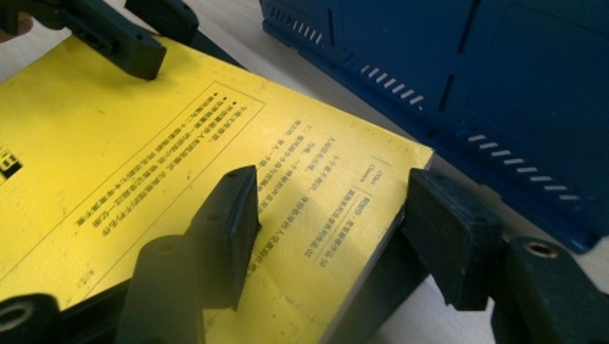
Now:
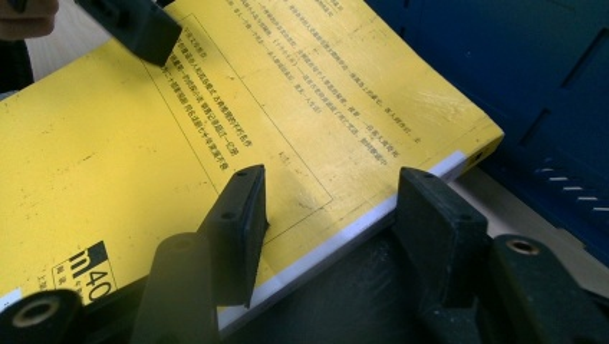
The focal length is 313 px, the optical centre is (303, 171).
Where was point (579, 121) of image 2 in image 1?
[477, 82]
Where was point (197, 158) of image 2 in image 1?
[134, 148]
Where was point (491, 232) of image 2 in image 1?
hidden
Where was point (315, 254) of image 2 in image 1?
hidden
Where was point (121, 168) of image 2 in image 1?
[63, 165]
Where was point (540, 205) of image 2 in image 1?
[463, 165]
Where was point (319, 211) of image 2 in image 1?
moved
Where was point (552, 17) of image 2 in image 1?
out of view
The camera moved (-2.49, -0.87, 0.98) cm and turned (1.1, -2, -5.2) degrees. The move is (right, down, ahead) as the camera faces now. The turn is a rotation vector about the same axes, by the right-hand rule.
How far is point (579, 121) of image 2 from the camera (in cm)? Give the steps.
In image 1: (477, 82)
Lens distortion: small
Corrected for the turn = (477, 82) rotated by (-1.1, 2, 5.2) degrees = (498, 104)
Disparity in x = 498 - 579 = -81 px
Pixels from centre = 498 - 303 = 195 px
Depth = (focal length · move right - pixels from centre · move ahead) / disparity = (313 · (-2.49) - 195 · 0.98) / (-81) = (-779.37 - 191.1) / (-81) = -970.47 / (-81) = 12.0 cm
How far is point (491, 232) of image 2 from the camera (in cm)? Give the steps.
In image 1: hidden, so can't triangulate
Depth by eye ≈ 14.8 cm
